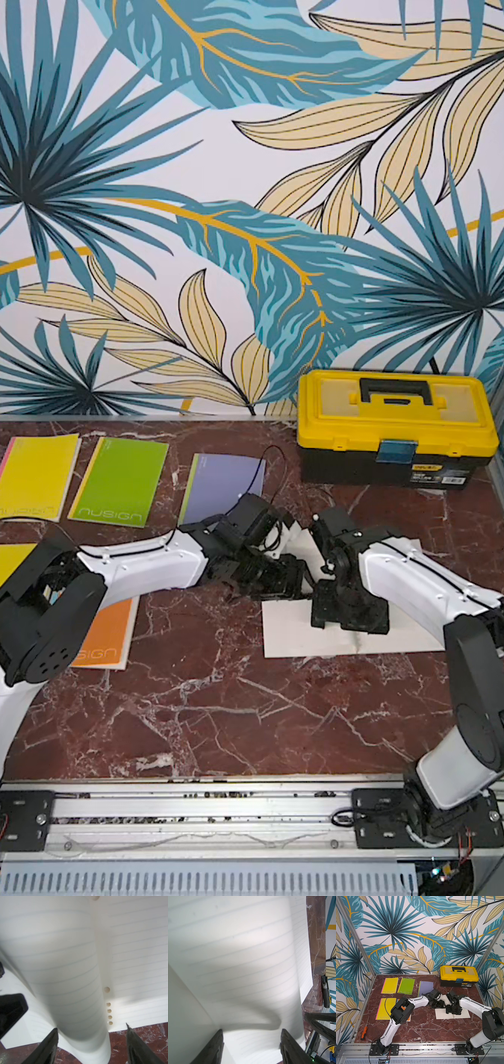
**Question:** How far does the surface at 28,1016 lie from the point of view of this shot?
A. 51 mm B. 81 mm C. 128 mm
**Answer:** C. 128 mm

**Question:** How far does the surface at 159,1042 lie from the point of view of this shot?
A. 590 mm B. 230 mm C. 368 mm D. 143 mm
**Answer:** D. 143 mm

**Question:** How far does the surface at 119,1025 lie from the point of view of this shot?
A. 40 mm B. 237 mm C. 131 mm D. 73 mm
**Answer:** C. 131 mm

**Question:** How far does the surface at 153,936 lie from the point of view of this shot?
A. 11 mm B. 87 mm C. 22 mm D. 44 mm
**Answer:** B. 87 mm

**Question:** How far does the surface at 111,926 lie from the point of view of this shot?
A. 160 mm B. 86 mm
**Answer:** B. 86 mm

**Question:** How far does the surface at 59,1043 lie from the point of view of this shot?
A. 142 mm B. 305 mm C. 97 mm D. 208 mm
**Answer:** A. 142 mm

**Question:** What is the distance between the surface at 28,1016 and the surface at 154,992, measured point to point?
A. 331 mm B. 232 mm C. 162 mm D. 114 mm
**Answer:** C. 162 mm

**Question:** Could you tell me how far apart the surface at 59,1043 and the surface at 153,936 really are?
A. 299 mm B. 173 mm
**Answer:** B. 173 mm

